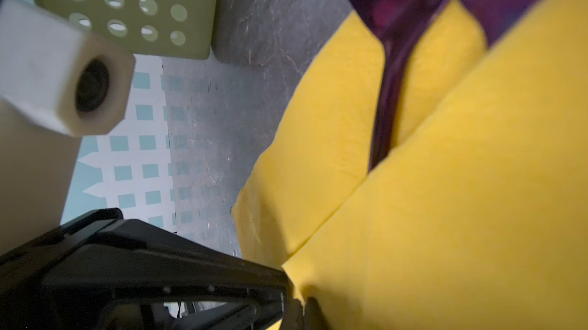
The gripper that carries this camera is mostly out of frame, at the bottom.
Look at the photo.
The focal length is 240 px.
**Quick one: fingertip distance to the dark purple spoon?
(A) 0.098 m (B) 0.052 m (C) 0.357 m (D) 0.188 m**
(A) 0.098 m

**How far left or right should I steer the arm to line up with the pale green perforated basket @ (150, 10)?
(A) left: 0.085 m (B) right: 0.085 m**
(A) left: 0.085 m

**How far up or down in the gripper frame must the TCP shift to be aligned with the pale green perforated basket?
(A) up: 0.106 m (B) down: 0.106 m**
(A) up: 0.106 m

